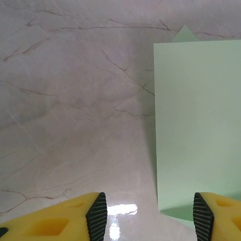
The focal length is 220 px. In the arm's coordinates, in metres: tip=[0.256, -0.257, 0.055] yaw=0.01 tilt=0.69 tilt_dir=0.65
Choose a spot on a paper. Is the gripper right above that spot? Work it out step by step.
Paper: pixel (227, 113)
Going straight down, the gripper lands at: (111, 178)
Error right in the picture ≈ 0.062 m
Error up in the picture ≈ 0.035 m
Picture right, in the arm's axes = (cos(yaw), sin(yaw)) = (cos(0.01), sin(0.01)) = (1.000, 0.010)
Picture up, in the arm's axes = (-sin(yaw), cos(yaw)) = (-0.010, 1.000)
Move = error right · picture right + error up · picture up = 0.062 · (1.000, 0.010) + 0.035 · (-0.010, 1.000) = (0.062, 0.036) m
New position = tip + move = (0.256, -0.257) + (0.062, 0.036) = (0.318, -0.221) m
Length of the move = √(0.062² + 0.036²) = 0.072 m
Lined up (within 0.02 m)? 0.072 ≥ 0.02, so no
